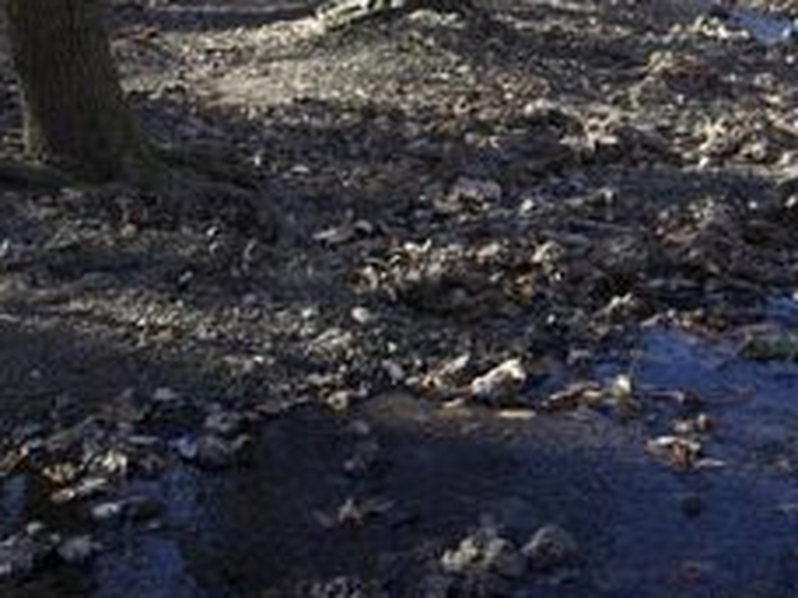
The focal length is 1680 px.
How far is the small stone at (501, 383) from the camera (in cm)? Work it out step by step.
Opposite edges: (471, 398), (524, 366)
Real size: about 21.9 cm
Size in the image = sqrt((524 - 471)^2 + (398 - 366)^2) = 62 px
Depth = focal length * real size / size in the image = 1680 * 21.9 / 62 = 593.4 cm
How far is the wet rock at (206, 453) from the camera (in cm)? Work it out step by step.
Opposite edges: (174, 444), (243, 453)
Real size: about 22.2 cm
Size in the image = sqrt((243 - 174)^2 + (453 - 444)^2) = 70 px
Depth = focal length * real size / size in the image = 1680 * 22.2 / 70 = 532.8 cm
